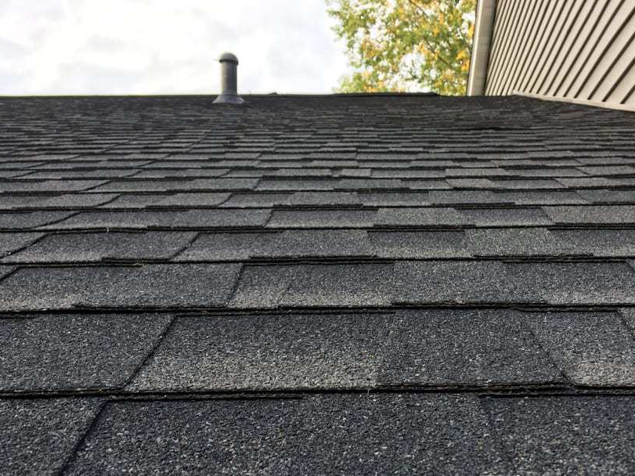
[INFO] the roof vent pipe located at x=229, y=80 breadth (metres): 0.092
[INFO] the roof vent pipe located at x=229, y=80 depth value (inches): 130.3
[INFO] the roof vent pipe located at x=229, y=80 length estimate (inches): 11.8
